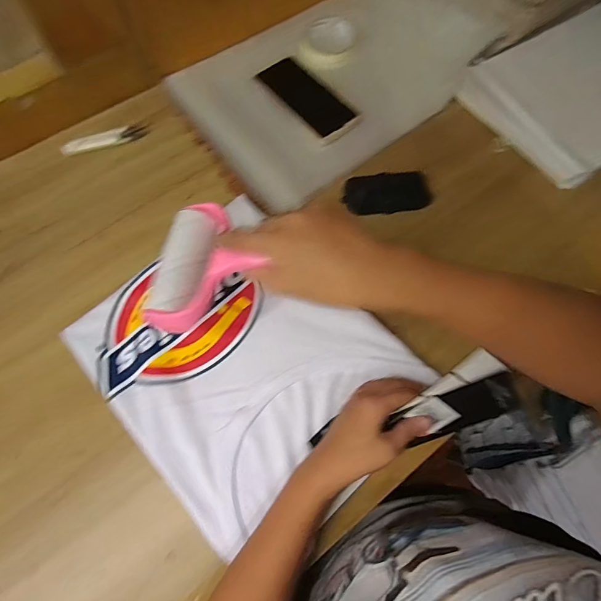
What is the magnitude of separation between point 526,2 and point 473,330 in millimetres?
532

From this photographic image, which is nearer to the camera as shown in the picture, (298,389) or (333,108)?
(298,389)

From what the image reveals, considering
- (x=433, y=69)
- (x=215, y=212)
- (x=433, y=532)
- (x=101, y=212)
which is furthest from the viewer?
(x=433, y=69)

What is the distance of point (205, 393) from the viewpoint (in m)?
0.404

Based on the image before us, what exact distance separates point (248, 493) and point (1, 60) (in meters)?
0.581

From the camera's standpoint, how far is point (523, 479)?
708 millimetres

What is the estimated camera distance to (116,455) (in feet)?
1.363

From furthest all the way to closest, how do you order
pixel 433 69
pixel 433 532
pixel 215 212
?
pixel 433 69 > pixel 215 212 > pixel 433 532

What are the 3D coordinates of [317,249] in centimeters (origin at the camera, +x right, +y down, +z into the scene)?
(1.1, -3.4, 26.0)

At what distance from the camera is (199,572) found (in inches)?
14.27

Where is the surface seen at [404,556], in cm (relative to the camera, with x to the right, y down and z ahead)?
(7.0, 17.2, 26.6)

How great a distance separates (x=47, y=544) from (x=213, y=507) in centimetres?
16.0

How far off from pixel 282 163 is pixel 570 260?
0.391 meters

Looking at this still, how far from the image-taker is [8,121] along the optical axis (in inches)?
20.17

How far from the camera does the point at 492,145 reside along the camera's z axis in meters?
0.560

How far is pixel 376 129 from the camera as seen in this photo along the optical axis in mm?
605

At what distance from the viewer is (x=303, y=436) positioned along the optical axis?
0.393m

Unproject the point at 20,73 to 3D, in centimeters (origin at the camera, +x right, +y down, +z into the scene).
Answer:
(-34.4, -27.9, 48.6)

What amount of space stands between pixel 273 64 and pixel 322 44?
89 millimetres

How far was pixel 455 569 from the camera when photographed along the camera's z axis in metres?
0.234

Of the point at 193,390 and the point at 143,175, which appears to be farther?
the point at 143,175

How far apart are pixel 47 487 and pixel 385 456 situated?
33.4 cm

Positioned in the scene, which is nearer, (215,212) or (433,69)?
(215,212)
